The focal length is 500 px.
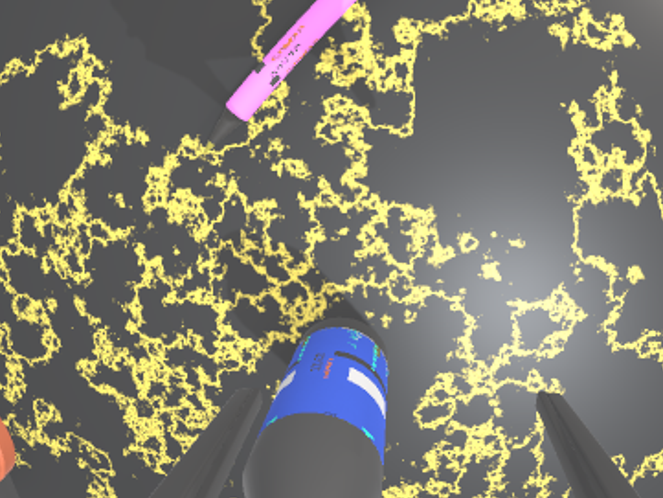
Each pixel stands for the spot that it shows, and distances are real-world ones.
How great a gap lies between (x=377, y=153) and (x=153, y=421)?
0.775ft

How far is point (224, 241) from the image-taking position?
287 millimetres

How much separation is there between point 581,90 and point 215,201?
0.696 feet

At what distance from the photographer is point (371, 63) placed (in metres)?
0.253

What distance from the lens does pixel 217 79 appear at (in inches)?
10.47

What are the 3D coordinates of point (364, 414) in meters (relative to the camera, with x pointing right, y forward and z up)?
(0.013, 0.201, -0.068)

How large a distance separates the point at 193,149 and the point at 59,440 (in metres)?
0.260

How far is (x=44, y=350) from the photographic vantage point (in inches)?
12.84

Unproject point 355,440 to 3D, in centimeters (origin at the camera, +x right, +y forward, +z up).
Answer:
(0.8, 18.0, -7.2)

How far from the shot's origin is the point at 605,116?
0.791 feet

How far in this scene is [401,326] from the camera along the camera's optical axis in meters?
0.285

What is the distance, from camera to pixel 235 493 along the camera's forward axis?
1.091 ft

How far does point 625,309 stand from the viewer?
264 millimetres

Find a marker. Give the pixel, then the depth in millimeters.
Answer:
[300, 41], 242 millimeters

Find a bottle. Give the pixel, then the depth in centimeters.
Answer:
(316,467), 16.3 centimeters
